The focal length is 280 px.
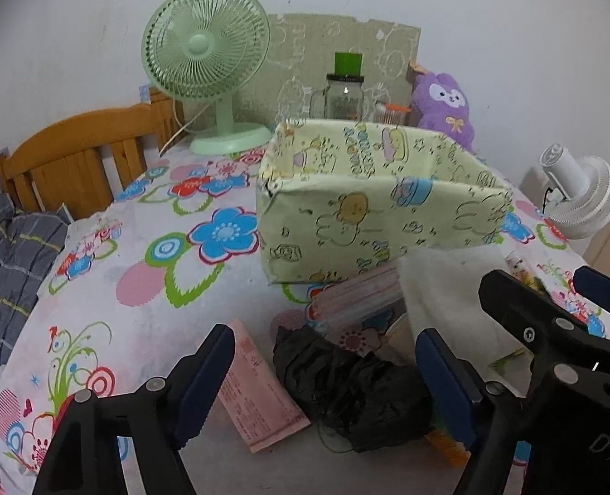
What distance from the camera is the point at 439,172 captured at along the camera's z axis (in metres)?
0.285

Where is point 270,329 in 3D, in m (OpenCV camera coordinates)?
(-0.026, 0.060, 0.198)

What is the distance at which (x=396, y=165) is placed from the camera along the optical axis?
307 millimetres

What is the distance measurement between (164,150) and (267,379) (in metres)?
0.636

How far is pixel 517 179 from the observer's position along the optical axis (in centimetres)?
68.2

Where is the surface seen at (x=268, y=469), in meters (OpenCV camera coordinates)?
(-0.023, 0.124, 0.120)

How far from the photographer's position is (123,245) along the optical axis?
0.905ft

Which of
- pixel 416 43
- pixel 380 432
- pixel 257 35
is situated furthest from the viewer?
pixel 416 43

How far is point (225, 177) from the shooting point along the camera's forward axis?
1.311 ft

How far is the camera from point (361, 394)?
0.412ft

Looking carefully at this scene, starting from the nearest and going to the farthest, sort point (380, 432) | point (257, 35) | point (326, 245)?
point (380, 432) → point (326, 245) → point (257, 35)

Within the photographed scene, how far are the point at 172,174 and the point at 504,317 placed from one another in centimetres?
47.5

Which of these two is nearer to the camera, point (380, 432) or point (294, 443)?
point (380, 432)

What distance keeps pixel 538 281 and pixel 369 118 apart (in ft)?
1.845

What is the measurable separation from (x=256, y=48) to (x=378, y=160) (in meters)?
0.275

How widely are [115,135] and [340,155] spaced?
647 mm

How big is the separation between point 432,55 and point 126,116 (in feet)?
2.517

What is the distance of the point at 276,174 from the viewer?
16.9 centimetres

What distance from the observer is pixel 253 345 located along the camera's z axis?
17.7 centimetres

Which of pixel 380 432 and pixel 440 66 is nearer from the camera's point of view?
pixel 380 432

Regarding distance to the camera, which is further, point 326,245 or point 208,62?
point 208,62

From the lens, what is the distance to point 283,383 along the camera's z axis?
151mm

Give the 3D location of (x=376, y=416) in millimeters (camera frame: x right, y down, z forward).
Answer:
(33, 81, 112)
